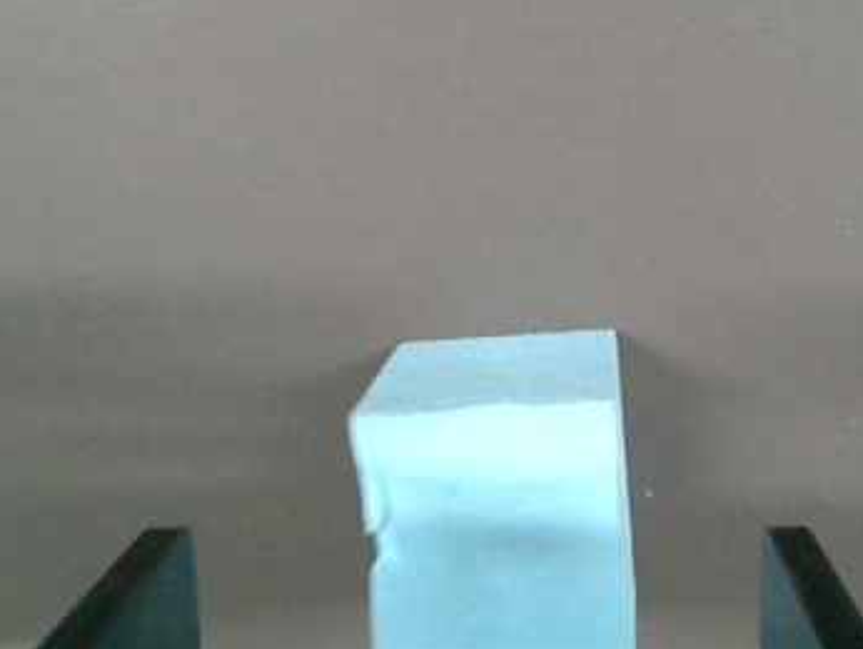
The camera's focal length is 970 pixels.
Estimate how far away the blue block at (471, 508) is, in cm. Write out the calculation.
Actual size ≈ 5.4 cm
Opposite edges: (361, 516), (630, 497)
Size in the image = √((630 − 361)² + (516 − 497)²) = 270 px
Distance = focal length × actual size / size in the image = 970 × 5.4 / 270 = 19.4 cm
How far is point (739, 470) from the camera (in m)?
0.262
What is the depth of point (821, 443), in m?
0.260
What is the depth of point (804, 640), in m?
0.123
